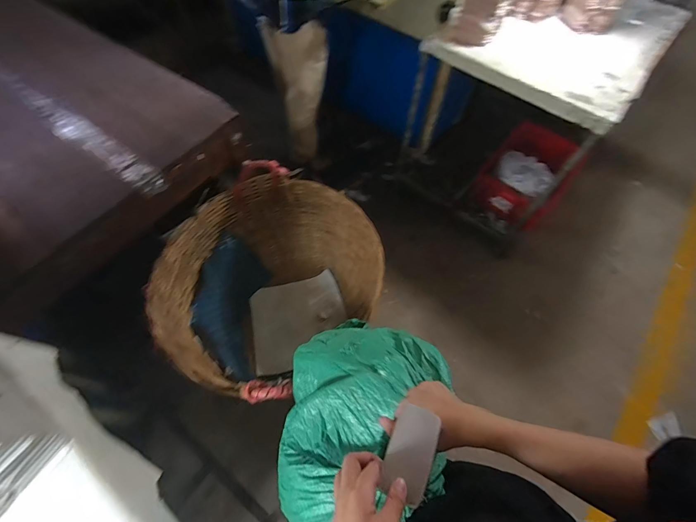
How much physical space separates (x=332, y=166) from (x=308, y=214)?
97.8cm

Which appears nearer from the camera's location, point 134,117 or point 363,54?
point 134,117

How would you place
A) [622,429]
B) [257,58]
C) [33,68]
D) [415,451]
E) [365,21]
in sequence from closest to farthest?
[415,451] < [33,68] < [622,429] < [365,21] < [257,58]

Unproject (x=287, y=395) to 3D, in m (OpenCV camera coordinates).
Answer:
(-0.145, 0.323, 0.773)

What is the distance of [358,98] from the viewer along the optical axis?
6.361ft

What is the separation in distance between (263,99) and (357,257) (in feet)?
4.201

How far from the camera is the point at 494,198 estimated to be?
6.393 ft

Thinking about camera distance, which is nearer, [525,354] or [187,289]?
[187,289]

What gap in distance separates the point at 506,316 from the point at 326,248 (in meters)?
0.941

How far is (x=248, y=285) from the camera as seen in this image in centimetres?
146.4

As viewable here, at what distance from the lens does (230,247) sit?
133.4 cm

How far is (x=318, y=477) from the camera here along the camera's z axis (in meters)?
0.508

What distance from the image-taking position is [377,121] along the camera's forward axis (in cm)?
200.6

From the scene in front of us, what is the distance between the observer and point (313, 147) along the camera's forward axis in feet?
5.950

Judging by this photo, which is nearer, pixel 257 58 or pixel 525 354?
pixel 525 354

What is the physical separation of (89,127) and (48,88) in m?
0.333

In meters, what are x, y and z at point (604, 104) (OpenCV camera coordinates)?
(0.860, -0.523, 1.076)

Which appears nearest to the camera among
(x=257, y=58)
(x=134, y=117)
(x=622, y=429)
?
(x=134, y=117)

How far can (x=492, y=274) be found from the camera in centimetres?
163.7

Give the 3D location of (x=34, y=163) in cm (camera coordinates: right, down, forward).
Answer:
(-97.9, -30.4, 100.6)

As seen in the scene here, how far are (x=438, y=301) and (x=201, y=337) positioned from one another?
105.6cm

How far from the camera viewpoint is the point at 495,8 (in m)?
1.189

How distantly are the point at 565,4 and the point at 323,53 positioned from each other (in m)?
1.064
